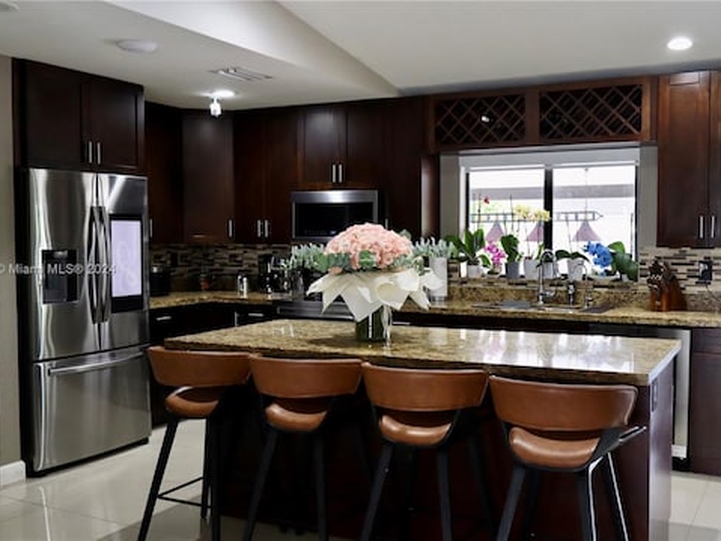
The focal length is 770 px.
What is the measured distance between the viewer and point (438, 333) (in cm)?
377

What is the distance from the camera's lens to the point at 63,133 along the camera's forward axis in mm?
4784

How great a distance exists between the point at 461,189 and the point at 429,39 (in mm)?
1462

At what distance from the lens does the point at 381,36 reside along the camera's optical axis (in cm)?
477

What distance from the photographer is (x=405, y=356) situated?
306 cm

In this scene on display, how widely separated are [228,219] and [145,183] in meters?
1.22

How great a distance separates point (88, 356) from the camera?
486 cm

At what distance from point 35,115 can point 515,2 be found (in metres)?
2.84

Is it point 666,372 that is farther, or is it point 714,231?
point 714,231

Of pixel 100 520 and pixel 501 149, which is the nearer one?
pixel 100 520

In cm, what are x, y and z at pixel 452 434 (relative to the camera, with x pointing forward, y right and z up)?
(279, 34, -60)

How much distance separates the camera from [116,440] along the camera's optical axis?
5076 mm

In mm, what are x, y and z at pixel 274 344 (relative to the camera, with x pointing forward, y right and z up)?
(3440, -378, -327)

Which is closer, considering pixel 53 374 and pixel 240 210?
pixel 53 374

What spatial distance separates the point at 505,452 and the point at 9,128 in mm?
3322

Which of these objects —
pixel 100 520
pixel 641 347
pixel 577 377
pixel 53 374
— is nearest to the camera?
pixel 577 377

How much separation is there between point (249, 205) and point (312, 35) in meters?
1.93

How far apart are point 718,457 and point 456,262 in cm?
233

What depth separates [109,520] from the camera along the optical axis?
12.8 ft

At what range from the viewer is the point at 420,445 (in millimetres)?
2801

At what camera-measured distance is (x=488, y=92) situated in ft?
17.7

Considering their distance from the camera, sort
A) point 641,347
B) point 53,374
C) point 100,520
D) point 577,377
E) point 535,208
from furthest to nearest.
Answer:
point 535,208 > point 53,374 > point 100,520 > point 641,347 > point 577,377

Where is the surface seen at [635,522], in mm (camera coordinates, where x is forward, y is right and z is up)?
(2862, 1043, -953)
